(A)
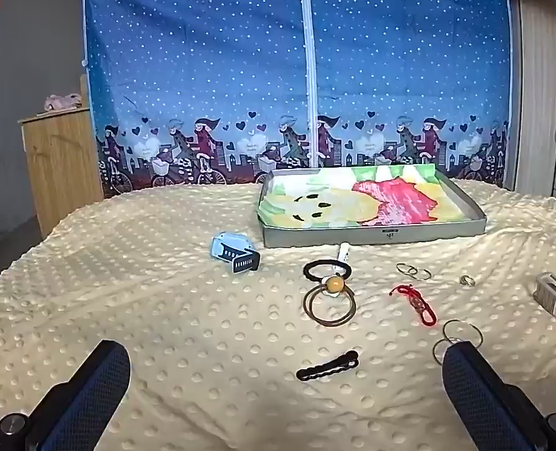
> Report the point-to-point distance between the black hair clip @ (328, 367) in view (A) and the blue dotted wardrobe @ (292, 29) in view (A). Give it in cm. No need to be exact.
I get 106 centimetres.
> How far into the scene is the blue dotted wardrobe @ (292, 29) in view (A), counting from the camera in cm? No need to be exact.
Around 107 centimetres.
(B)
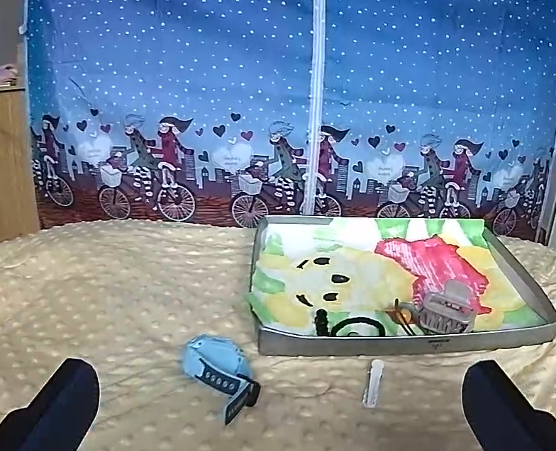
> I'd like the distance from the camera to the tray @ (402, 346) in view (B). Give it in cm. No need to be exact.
I'd say 41 centimetres.
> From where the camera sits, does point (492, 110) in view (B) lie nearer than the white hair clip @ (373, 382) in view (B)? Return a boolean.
False
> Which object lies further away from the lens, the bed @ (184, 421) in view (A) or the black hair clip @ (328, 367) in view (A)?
The black hair clip is further.
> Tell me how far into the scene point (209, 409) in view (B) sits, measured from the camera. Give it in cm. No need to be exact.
That's 32 centimetres.
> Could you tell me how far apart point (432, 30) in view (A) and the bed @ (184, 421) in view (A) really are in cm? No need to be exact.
Around 125 centimetres, point to point.
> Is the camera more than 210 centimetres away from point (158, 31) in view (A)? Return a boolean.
False
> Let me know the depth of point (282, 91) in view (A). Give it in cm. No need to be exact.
I'd estimate 113 centimetres.
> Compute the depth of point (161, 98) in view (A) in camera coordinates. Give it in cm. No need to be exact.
The depth is 115 centimetres.
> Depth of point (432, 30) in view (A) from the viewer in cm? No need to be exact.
Roughly 103 centimetres from the viewpoint.
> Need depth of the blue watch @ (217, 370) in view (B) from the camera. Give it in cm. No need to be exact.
The blue watch @ (217, 370) in view (B) sits about 35 centimetres away.
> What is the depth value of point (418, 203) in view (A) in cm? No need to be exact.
Looks like 65 centimetres.
